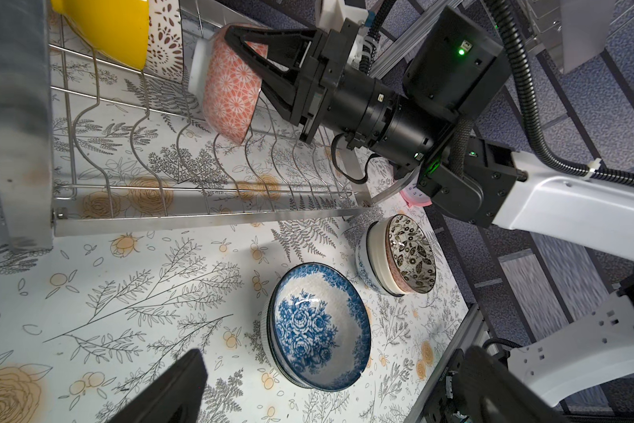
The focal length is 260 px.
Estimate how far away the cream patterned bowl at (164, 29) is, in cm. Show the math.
True size ≈ 2.6 cm
Opposite edges: (149, 28), (181, 29)
Size in the image = sqrt((181 - 149)^2 + (29 - 28)^2) = 32 px
Distance = focal length * true size / size in the image = 260 * 2.6 / 32 = 21.1 cm
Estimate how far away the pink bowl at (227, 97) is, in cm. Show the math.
True size ≈ 4.8 cm
Opposite edges: (205, 80), (260, 90)
Size in the image = sqrt((260 - 205)^2 + (90 - 80)^2) = 56 px
Distance = focal length * true size / size in the image = 260 * 4.8 / 56 = 22.3 cm
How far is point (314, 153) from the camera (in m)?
0.488
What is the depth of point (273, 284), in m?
0.332
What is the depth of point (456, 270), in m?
0.781
